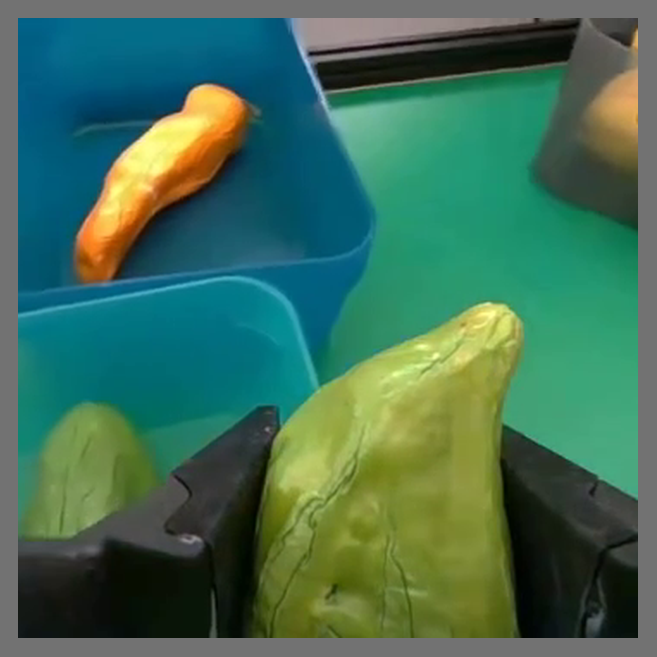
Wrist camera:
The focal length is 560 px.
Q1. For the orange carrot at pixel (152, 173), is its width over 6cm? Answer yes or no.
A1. no

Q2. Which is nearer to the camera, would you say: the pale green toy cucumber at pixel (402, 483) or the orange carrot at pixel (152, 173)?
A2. pale green toy cucumber

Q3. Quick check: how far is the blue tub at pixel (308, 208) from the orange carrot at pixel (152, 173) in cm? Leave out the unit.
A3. 7.4

